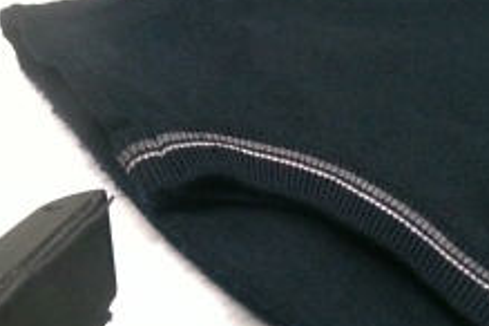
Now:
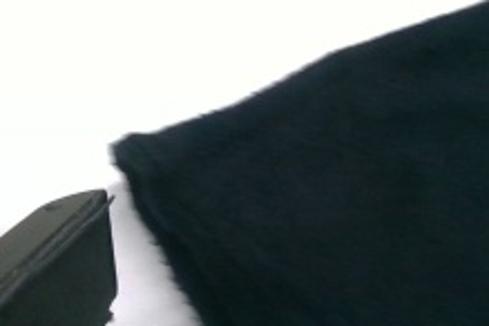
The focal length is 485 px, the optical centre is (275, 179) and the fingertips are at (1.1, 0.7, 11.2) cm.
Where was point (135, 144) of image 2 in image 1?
[22, 12]
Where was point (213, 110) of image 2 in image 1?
out of view
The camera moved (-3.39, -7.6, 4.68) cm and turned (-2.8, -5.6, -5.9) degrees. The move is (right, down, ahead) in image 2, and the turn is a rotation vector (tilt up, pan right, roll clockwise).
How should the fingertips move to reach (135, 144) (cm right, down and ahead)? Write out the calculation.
Same point in image 1: (22, 12)
Lens distortion: small
With the camera's turn undone = (22, 12) rotated by (2.8, 5.6, 5.9) degrees = (94, -29)
Parallax in y = -29 − 144 = -173 px
Pixels from centre = -29 − 179 = -208 px
Depth = (focal length × move down − pixels from centre × move ahead) / parallax = (485 × (-7.6) − (-208) × 4.68) / (-173) = (-3686 − (-973.44)) / (-173) = -2712.56 / (-173) = 15.7 cm
Right of the camera = (x − centre x) × depth / focal length = (135 − 275) × 15.7 / 485 = -4.5 cm
Down from the camera = (y − centre y) × depth / focal length = (144 − 179) × 15.7 / 485 = -1.1 cm
From the fingertips = (right, down, depth) − fingertips = (-4.5, -1.1, 15.7) − (1.1, 0.7, 11.2) = (-5.6, -1.8, 4.5) cm
Would the fingertips close on that exact spot? no
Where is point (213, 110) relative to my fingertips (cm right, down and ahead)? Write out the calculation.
Same point in image 1: out of view, so can't triangulate
Depth ≈ 17.5 cm
Right of the camera = (x − centre x) × depth / focal length = (213 − 275) × 17.5 / 485 = -2.2 cm
Down from the camera = (y − centre y) × depth / focal length = (110 − 179) × 17.5 / 485 = -2.5 cm
From the fingertips = (right, down, depth) − fingertips = (-2.2, -2.5, 17.5) − (1.1, 0.7, 11.2) = (-3.3, -3.2, 6.3) cm
Would the fingertips close on that exact spot? no
